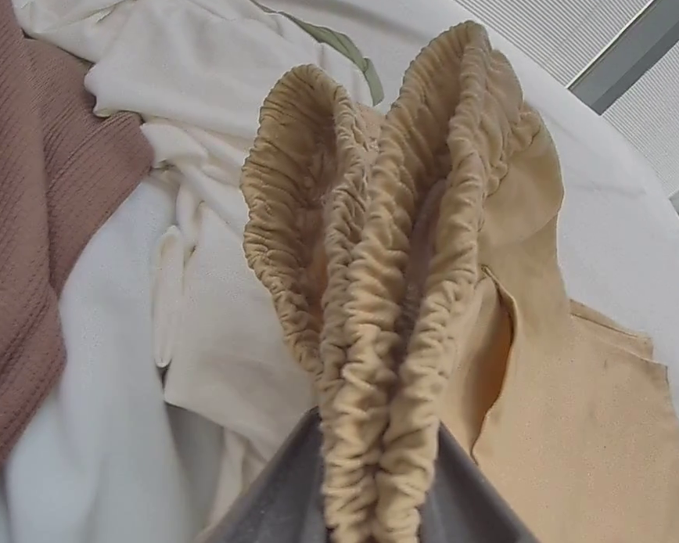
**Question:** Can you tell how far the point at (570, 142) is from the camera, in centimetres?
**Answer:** 65.4

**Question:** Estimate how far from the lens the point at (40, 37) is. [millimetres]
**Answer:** 160

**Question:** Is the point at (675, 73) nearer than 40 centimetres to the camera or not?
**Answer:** no

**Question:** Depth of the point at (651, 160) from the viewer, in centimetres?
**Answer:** 130.5

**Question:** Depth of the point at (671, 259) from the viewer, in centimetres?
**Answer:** 66.8

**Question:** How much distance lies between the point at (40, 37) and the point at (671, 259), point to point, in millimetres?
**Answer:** 976

